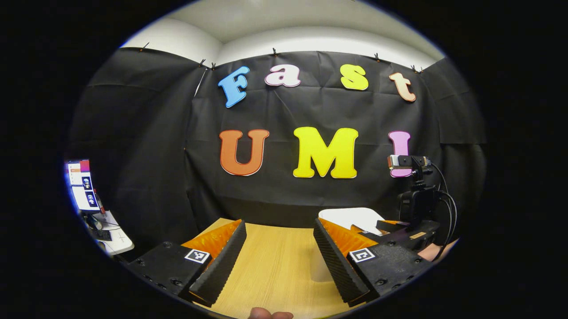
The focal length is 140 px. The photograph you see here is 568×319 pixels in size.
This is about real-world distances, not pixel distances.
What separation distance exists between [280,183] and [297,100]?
58.4 cm

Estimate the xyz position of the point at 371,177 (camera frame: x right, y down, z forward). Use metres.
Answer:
(0.525, 0.100, 0.732)

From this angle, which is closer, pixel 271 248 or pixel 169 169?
pixel 271 248

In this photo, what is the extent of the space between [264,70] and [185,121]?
27.62 inches

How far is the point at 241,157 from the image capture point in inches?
33.73

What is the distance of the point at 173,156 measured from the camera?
0.73 m

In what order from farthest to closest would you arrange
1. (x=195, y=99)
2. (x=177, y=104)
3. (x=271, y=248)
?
(x=195, y=99), (x=177, y=104), (x=271, y=248)

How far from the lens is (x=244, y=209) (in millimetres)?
872

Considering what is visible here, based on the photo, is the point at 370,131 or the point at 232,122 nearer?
the point at 370,131

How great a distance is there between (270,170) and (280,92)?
1.858 feet

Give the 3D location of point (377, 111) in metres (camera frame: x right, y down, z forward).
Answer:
(0.583, -0.356, 0.689)

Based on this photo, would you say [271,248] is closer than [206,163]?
Yes

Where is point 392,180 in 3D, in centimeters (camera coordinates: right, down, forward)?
(70.2, 13.1, 71.6)

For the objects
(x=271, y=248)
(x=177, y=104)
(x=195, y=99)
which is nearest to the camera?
(x=271, y=248)

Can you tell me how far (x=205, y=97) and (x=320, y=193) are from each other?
1.10m

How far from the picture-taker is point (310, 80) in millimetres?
782

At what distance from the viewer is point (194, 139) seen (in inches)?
32.58

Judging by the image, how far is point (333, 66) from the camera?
74.1 centimetres

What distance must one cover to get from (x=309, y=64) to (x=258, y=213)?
1225 mm

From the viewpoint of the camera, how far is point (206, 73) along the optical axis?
2.727 feet

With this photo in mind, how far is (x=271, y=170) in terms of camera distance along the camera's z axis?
0.83m

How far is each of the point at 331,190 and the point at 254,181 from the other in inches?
18.41

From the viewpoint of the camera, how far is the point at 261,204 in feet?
2.80
